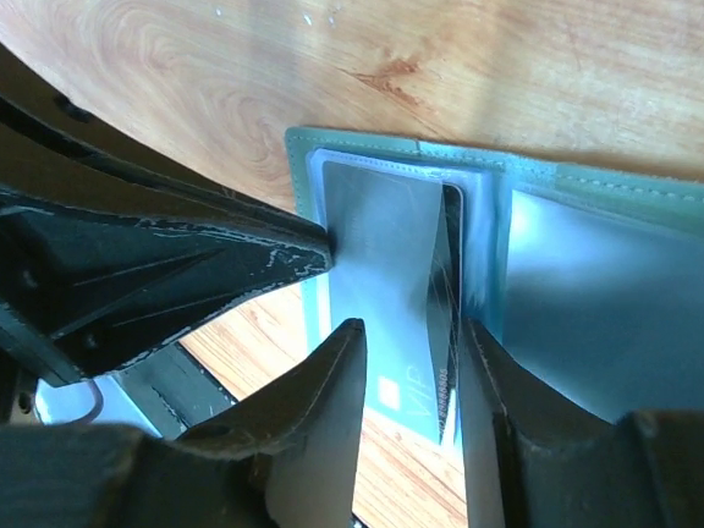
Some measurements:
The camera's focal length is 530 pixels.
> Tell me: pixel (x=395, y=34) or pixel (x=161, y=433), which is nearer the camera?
pixel (x=395, y=34)
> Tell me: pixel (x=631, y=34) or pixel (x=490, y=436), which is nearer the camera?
pixel (x=490, y=436)
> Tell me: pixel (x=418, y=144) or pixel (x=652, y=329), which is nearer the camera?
pixel (x=652, y=329)
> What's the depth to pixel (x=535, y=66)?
about 11.3 cm
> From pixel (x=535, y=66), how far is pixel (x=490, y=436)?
about 8.3 cm
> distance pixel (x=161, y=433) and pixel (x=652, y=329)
about 39.1 cm
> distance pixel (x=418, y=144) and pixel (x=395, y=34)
about 2.9 cm
